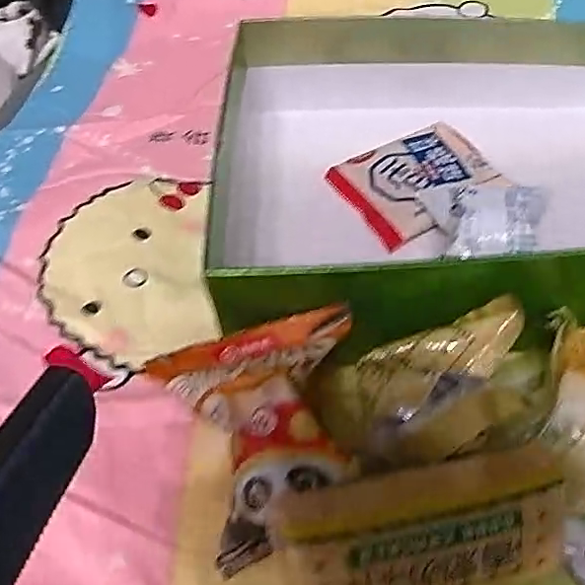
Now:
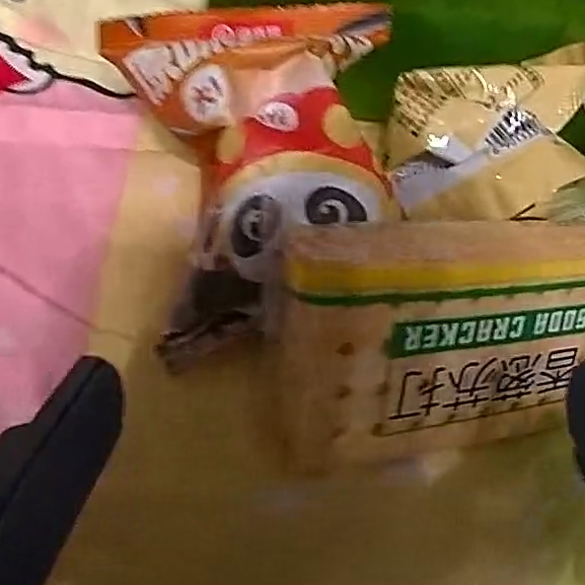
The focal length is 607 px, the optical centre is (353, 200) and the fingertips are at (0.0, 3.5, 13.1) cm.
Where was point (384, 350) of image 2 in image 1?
[349, 564]
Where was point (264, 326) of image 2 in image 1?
[275, 550]
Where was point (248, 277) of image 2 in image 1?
[258, 523]
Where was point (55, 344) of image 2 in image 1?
[153, 561]
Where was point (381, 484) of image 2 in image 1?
out of view
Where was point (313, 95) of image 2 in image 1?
[283, 405]
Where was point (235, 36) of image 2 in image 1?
[236, 358]
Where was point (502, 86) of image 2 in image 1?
[442, 347]
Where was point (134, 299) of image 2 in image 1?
[202, 528]
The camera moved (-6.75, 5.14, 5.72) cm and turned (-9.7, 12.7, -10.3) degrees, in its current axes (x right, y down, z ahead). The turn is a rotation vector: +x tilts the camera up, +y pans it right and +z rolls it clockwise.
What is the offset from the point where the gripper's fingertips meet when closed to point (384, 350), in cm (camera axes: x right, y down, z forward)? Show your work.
In image 1: (349, 564)
Lens distortion: large, but it has little effect on this depth
Corrected for the turn = (349, 564) rotated by (9.7, -12.7, 10.3) degrees = (164, 429)
Shift in x = 164 - 384 = -220 px
Pixels from centre = 164 - 353 = -189 px
Depth = (focal length * move right - pixels from centre * move ahead) / shift = (607 * (-6.75) - (-189) * 5.72) / (-220) = (-4097.25 - (-1081.08)) / (-220) = -3016.17 / (-220) = 13.7 cm
Right of the camera = (x - centre x) * depth / focal length = (384 - 353) * 13.7 / 607 = 0.7 cm
Down from the camera = (y - centre y) * depth / focal length = (350 - 200) * 13.7 / 607 = 3.4 cm
From the fingertips = (right, down, depth) - fingertips = (0.7, 3.4, 13.7) - (0.0, 3.5, 13.1) = (0.7, -0.1, 0.6) cm
Is that point where the fingertips would close? maybe
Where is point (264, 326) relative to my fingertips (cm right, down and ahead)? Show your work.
In image 1: (275, 550)
Lens distortion: too large to triangulate
Depth: about 13.4 cm
Right of the camera = (x - centre x) * depth / focal length = (264 - 353) * 13.4 / 607 = -2.0 cm
Down from the camera = (y - centre y) * depth / focal length = (326 - 200) * 13.4 / 607 = 2.8 cm
From the fingertips = (right, down, depth) - fingertips = (-2.0, 2.8, 13.4) - (0.0, 3.5, 13.1) = (-2.0, -0.7, 0.3) cm
Is that point where the fingertips would close? maybe
